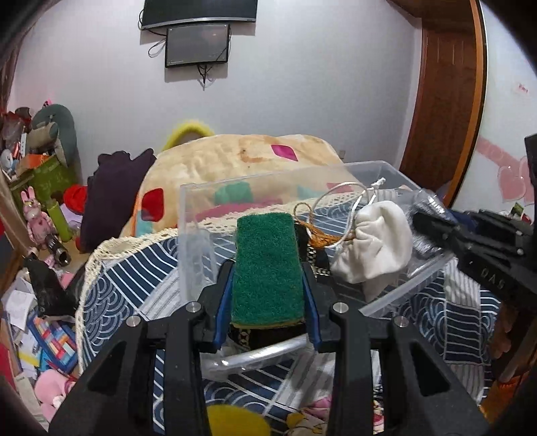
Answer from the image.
I'm wondering whether the green sponge at (267, 277) is less wide than 3in.
yes
